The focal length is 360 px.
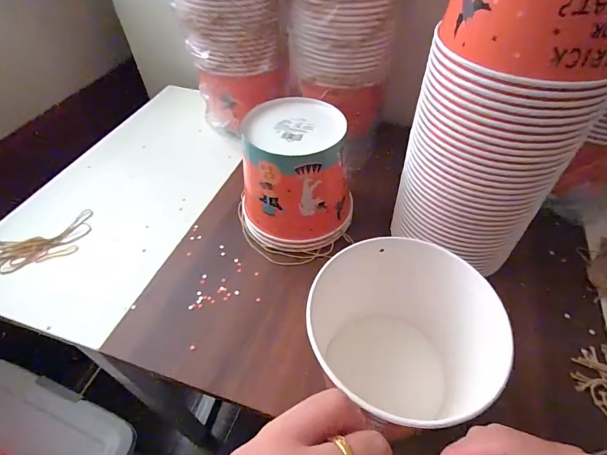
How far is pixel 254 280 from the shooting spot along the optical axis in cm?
48.2

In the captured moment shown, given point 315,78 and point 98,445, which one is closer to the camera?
point 315,78

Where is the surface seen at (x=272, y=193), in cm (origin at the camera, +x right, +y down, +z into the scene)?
(-3.7, -4.2, 44.6)

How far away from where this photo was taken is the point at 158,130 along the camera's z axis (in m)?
0.734

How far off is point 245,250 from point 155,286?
0.127 meters

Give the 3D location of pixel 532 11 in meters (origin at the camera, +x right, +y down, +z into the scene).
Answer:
(0.162, -0.152, 0.246)

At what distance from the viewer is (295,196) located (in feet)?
1.460

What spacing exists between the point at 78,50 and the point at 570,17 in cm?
104.8

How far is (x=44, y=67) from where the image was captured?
87.2cm

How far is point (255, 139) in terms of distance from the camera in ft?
1.442

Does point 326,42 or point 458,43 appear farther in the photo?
point 326,42

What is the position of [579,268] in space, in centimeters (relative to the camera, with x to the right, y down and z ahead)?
(37.7, 5.6, 47.4)

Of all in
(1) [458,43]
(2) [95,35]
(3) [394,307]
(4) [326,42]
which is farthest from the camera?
(2) [95,35]

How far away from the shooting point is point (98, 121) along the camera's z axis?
103.6 centimetres

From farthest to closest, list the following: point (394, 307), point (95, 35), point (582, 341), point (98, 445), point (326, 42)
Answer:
point (95, 35) > point (98, 445) > point (326, 42) > point (582, 341) > point (394, 307)

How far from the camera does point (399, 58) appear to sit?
21.98 inches

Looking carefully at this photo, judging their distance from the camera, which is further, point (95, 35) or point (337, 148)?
point (95, 35)

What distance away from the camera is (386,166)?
0.639 metres

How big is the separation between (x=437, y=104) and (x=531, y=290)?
287 mm

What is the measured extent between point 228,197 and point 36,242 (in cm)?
28.0

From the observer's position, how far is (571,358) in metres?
0.400

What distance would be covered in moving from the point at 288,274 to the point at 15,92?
816 mm

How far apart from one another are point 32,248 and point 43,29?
60.4 cm
